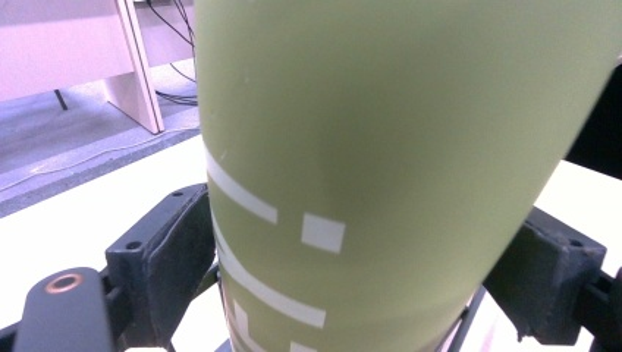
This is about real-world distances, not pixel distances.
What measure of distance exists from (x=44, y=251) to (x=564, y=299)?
0.33 meters

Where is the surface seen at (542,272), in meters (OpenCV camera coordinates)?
(0.049, 0.020, 0.067)

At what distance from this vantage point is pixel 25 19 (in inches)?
41.42

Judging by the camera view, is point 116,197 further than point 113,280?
Yes

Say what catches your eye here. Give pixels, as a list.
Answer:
- green bottle [382,147]

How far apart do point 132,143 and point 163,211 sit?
1635 millimetres

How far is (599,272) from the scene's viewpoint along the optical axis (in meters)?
0.06

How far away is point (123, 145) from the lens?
4.811ft

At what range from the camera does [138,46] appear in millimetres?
1286

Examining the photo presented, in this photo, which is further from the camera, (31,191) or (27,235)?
(31,191)

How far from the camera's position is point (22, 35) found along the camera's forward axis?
1.06 metres

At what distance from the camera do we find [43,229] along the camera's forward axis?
0.885 feet

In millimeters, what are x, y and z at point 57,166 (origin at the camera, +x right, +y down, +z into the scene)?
(-1061, -41, 1322)

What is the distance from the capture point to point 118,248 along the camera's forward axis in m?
0.06

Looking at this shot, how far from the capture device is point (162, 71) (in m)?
2.10

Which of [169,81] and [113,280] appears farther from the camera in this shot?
[169,81]

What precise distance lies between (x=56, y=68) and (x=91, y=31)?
0.19m

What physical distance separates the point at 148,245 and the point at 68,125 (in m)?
1.96
